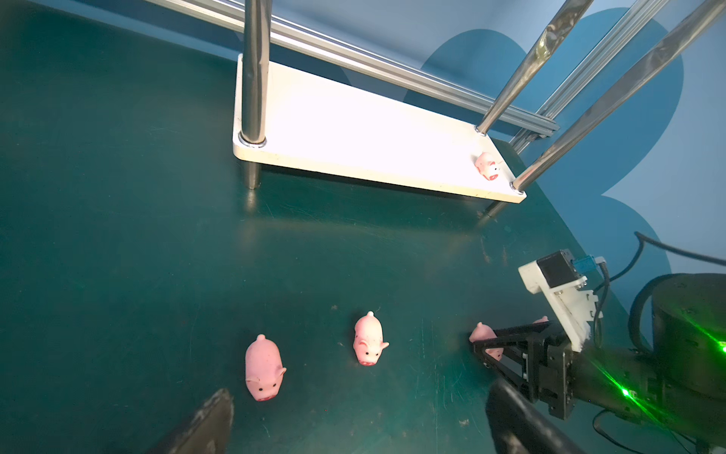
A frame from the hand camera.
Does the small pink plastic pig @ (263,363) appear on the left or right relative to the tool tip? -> Going by the photo, left.
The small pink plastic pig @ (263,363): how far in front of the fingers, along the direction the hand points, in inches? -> About 3.7 in.
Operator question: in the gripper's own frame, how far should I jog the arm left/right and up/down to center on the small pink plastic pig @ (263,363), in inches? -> The gripper should go 3.1 in left and 3.6 in down.
